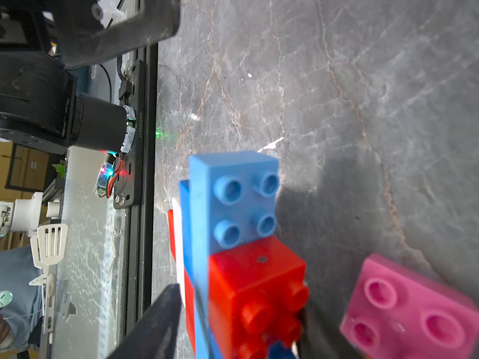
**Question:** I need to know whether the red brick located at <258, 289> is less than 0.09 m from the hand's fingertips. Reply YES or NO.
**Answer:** YES

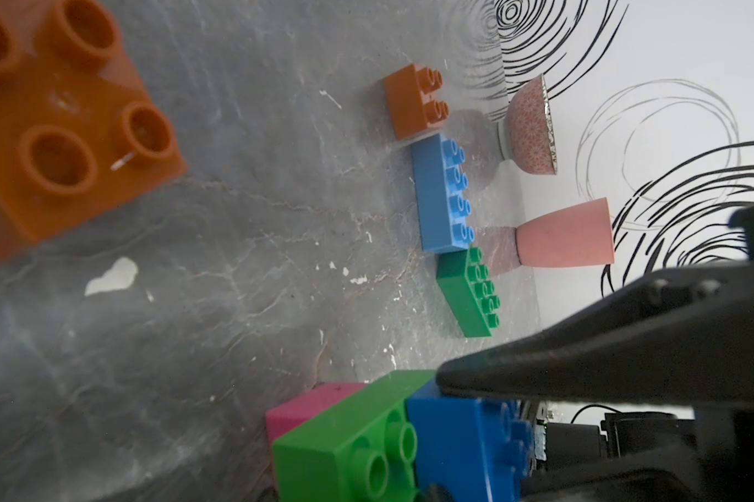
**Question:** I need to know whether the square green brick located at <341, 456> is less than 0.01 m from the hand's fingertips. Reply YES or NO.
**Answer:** NO

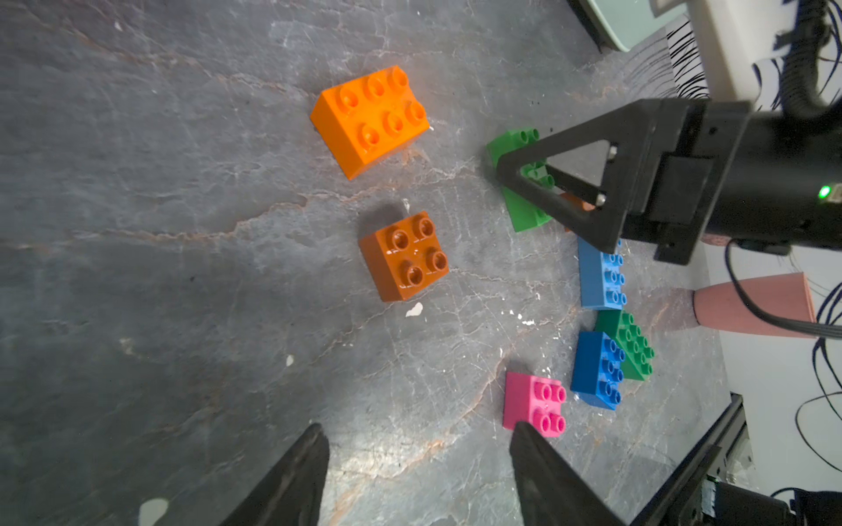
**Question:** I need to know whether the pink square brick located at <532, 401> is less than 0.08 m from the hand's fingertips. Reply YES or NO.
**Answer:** NO

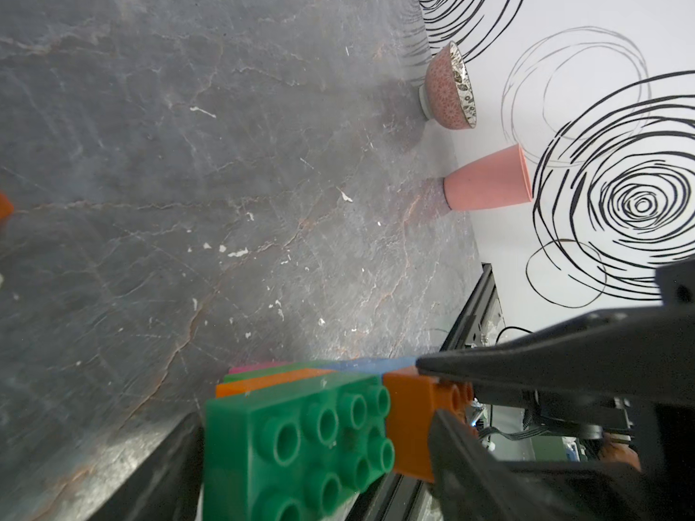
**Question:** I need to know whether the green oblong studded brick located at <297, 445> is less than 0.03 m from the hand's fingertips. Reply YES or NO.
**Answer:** YES

